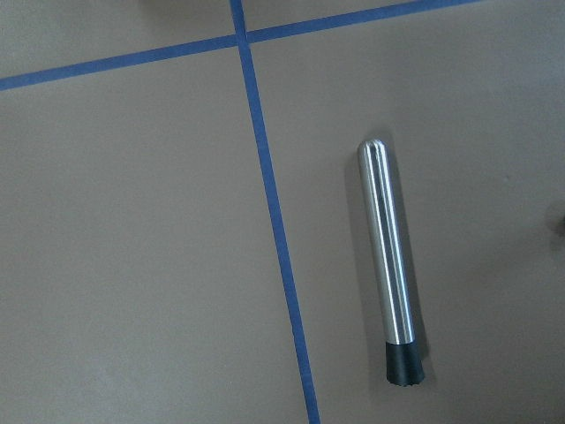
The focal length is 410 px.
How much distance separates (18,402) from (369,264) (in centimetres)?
33.8

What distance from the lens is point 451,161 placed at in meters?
0.36

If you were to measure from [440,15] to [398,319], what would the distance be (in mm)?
262

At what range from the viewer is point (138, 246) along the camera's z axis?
0.36 m

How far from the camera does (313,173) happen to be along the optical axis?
0.36 metres

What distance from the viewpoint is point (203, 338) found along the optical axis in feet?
1.20

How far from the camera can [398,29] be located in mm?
352

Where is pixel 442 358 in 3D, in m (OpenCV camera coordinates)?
(0.144, 0.130, 0.371)

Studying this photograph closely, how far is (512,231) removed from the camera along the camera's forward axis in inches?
14.35

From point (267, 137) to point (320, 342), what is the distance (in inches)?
7.39

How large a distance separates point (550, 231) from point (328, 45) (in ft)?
0.84

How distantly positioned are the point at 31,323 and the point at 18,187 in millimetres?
120

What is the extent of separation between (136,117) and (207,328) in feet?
0.64

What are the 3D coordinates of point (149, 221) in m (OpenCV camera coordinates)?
(-0.116, 0.006, 0.359)

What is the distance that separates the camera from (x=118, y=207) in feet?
1.17

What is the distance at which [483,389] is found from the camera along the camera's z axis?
0.37 m

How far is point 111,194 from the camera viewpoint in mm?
356

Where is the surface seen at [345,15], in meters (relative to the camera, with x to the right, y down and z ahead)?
(0.053, -0.170, 0.350)
